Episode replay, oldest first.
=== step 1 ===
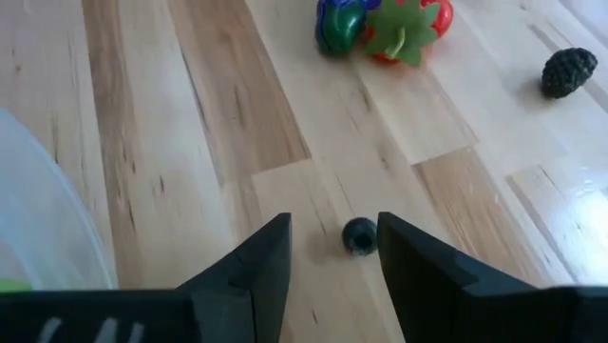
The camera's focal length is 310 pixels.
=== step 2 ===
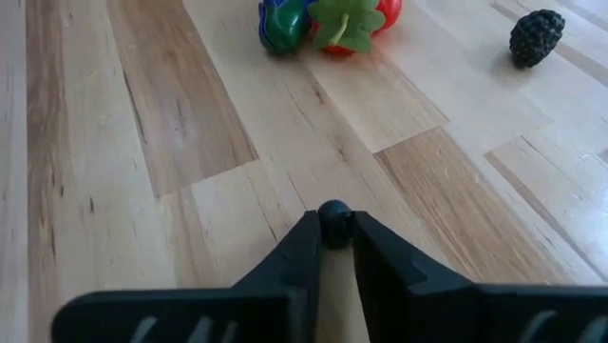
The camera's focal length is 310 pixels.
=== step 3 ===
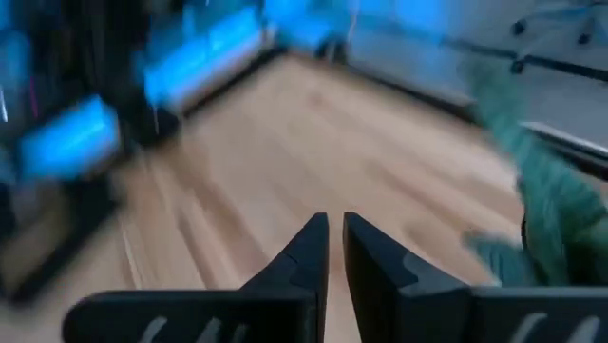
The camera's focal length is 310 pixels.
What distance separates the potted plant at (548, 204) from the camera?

Looks like 145 millimetres.

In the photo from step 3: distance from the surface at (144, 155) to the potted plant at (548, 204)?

Estimated: 706 millimetres.

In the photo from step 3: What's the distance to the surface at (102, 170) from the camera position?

That's 643 millimetres.

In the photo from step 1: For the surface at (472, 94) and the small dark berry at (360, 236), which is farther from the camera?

It would be the surface at (472, 94).

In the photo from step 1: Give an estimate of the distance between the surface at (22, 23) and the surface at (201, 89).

They're about 103 millimetres apart.

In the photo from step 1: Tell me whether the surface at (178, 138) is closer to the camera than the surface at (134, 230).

no

